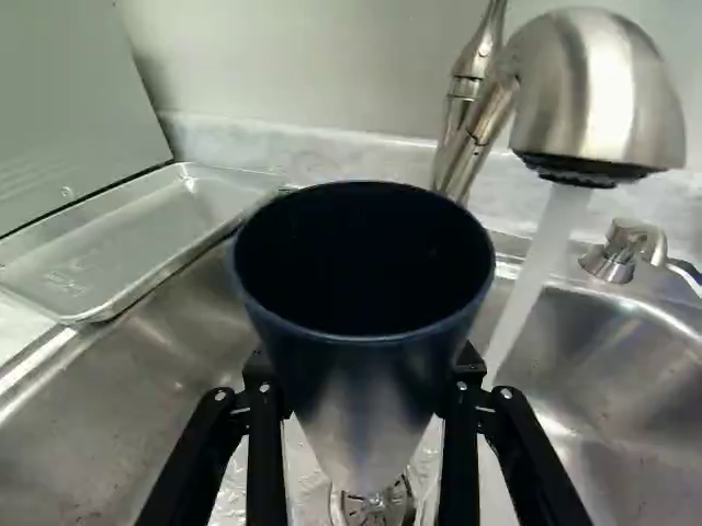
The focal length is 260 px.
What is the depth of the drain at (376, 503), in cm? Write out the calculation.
Physical size ≈ 9.8 cm
Endpoints: (329, 510), (414, 498)
Size in pixels = √((414 - 329)² + (510 - 498)²) = 86 px
Distance = focal length × physical size / size in pixels = 260 × 9.8 / 86 = 29.6 cm
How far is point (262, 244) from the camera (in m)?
0.095
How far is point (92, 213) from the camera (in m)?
0.342
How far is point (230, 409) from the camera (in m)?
0.115
